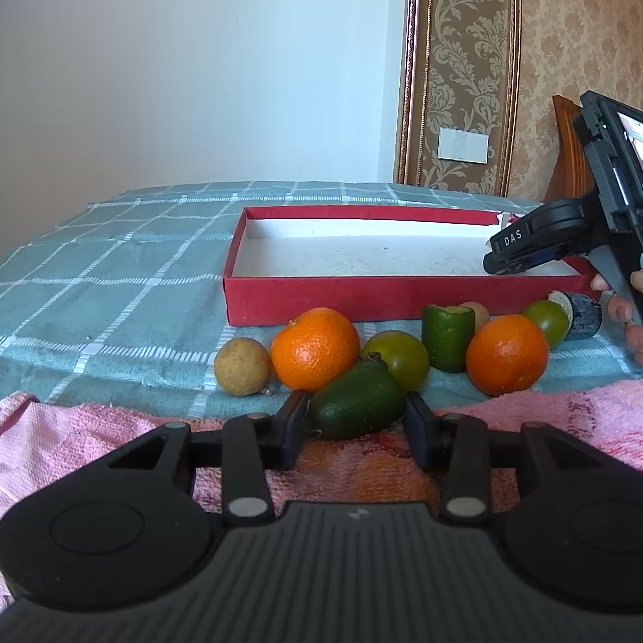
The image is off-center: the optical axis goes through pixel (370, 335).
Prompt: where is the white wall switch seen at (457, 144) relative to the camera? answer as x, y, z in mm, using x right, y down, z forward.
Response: (284, -467, 950)

